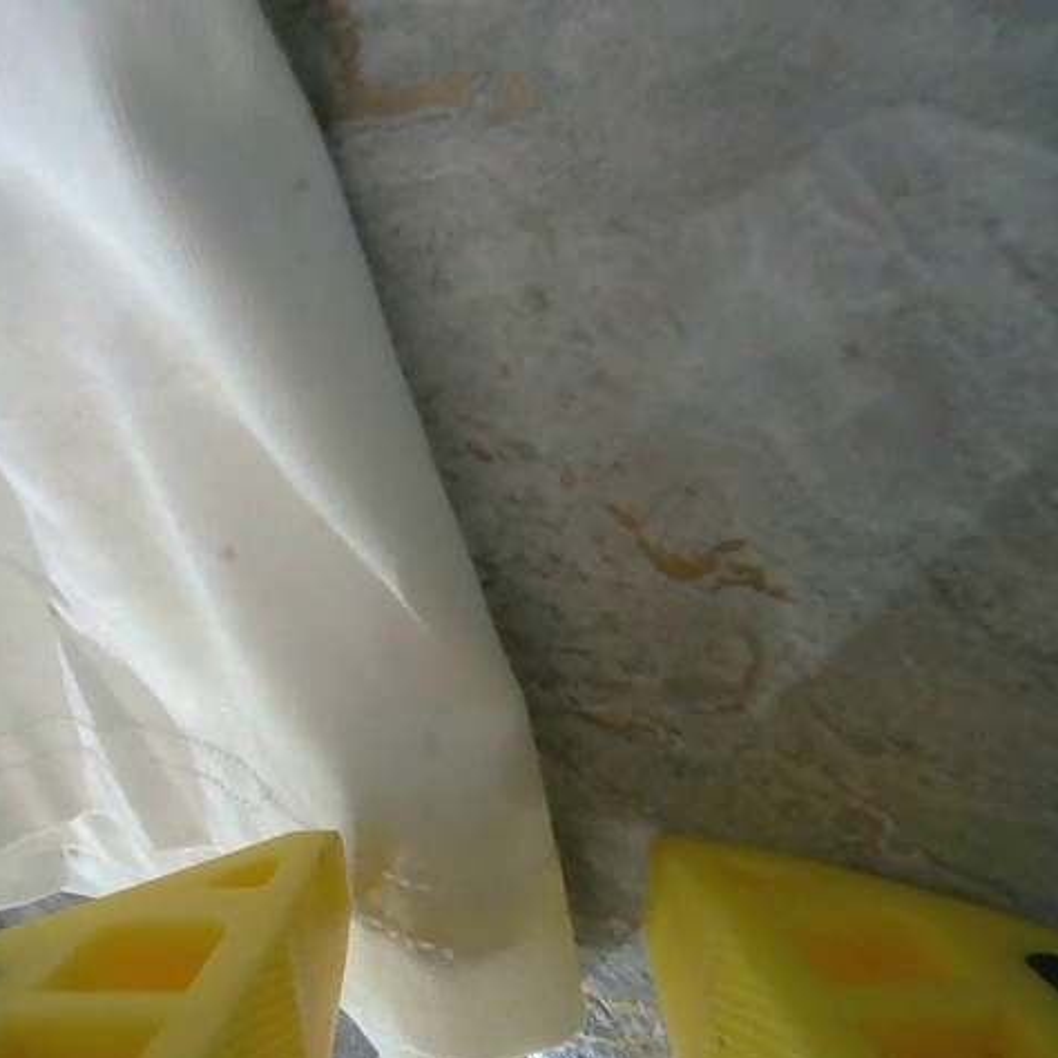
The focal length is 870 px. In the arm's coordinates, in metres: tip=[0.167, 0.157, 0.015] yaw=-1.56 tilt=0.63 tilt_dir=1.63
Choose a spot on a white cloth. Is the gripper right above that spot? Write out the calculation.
White cloth: pixel (135, 597)
Spot straight below the gripper: (501, 866)
Gap right in the picture ≈ -0.056 m
Gap up in the picture ≈ 0.016 m
Picture right, in the arm's axes = (cos(yaw), sin(yaw)) = (cos(-1.56), sin(-1.56)) = (0.011, -1.000)
Picture up, in the arm's axes = (-sin(yaw), cos(yaw)) = (1.000, 0.011)
Move = gap right · picture right + gap up · picture up = -0.056 · (0.011, -1.000) + 0.016 · (1.000, 0.011) = (0.015, 0.056) m
New position = tip + move = (0.167, 0.157) + (0.015, 0.056) = (0.182, 0.213) m
Length of the move = √(0.015² + 0.056²) = 0.058 m
Lined up (within 0.02 m)? 0.058 ≥ 0.02, so no
